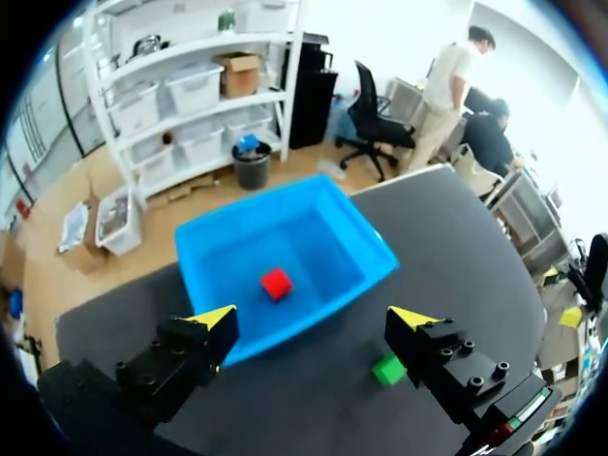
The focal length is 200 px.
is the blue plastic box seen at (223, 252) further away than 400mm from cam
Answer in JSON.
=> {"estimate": false}
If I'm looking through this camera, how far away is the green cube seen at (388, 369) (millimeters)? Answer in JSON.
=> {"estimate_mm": 190}
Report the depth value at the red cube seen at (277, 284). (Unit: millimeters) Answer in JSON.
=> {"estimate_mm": 237}
